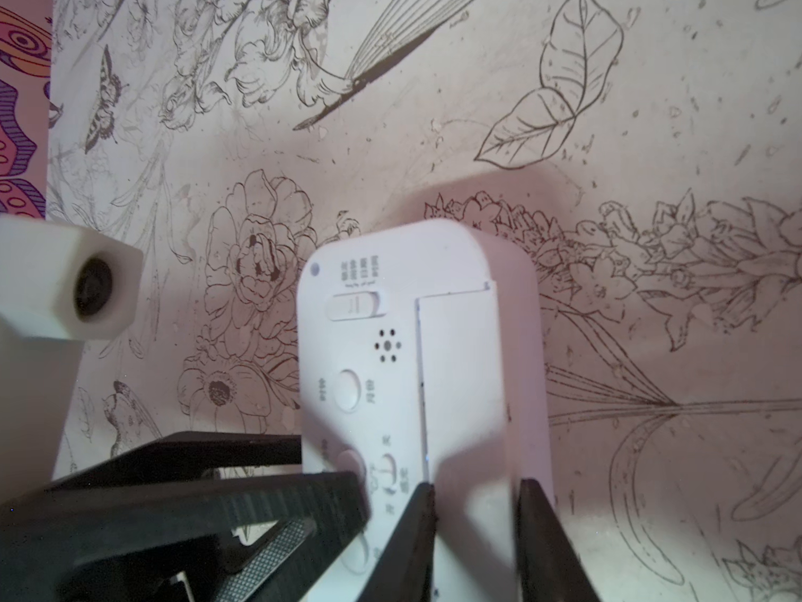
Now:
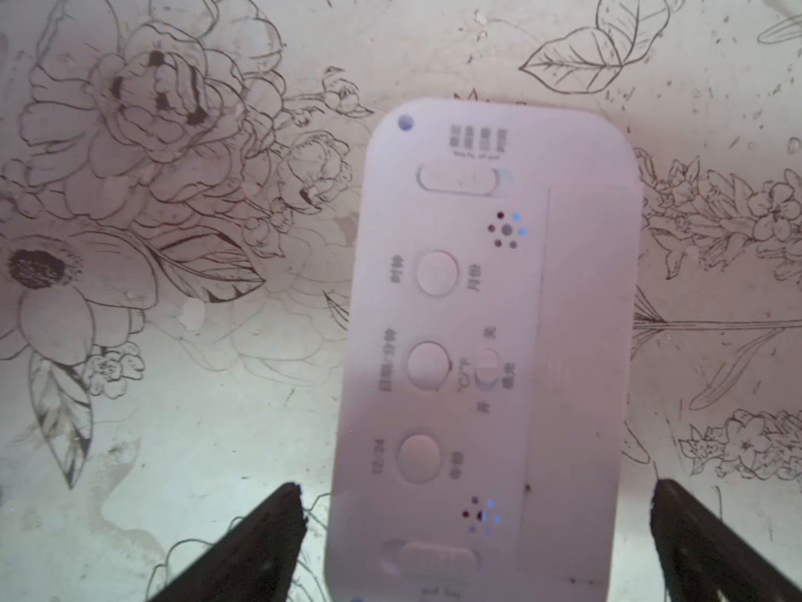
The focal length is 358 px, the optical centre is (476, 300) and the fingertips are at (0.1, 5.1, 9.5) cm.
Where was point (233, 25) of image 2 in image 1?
[285, 201]
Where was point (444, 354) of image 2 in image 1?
[359, 459]
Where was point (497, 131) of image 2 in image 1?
[371, 258]
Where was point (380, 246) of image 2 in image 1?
[311, 372]
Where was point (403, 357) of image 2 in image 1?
[333, 463]
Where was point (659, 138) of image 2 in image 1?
[633, 182]
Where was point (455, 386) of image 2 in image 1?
[369, 489]
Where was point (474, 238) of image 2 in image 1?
[366, 356]
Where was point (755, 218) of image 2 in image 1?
[797, 249]
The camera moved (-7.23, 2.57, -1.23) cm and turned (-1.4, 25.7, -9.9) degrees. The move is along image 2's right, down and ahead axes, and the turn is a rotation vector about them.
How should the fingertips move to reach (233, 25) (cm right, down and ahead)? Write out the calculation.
In image 1: (285, 201)
Lens distortion: small
With the camera's turn undone = (285, 201) rotated by (1.4, -25.7, 9.9) degrees = (22, 77)
Parallax in x = 22 − 233 = -211 px
Pixels from centre = 22 − 476 = -454 px
Depth = (focal length × move right − pixels from centre × move ahead) / parallax = (358 × (-7.23) − (-454) × (-1.23)) / (-211) = (-2588.34 − 558.42) / (-211) = -3146.76 / (-211) = 14.9 cm
Right of the camera ≈ -10.1 cm
Down from the camera ≈ -10.7 cm
Offset = (right, down, depth) − fingertips = (-10.1, -10.7, 14.9) − (0.1, 5.1, 9.5) = (-10.2, -15.8, 5.4) cm
Would the fingertips close on that exact spot? no
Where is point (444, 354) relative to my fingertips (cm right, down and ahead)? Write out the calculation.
In image 1: (359, 459)
Lens distortion: small
With the camera's turn undone = (359, 459) rotated by (1.4, -25.7, 9.9) degrees = (98, 454)
Parallax in x = 98 − 444 = -346 px
Pixels from centre = 98 − 476 = -378 px
Depth = (focal length × move right − pixels from centre × move ahead) / parallax = (358 × (-7.23) − (-378) × (-1.23)) / (-346) = (-2588.34 − 464.94) / (-346) = -3053.28 / (-346) = 8.8 cm
Right of the camera = (x − centre x) × depth / focal length = (444 − 476) × 8.8 / 358 = -0.8 cm
Down from the camera = (y − centre y) × depth / focal length = (354 − 300) × 8.8 / 358 = 1.3 cm
Offset = (right, down, depth) − fingertips = (-0.8, 1.3, 8.8) − (0.1, 5.1, 9.5) = (-0.9, -3.8, -0.7) cm
Would the fingertips close on that exact spot? no
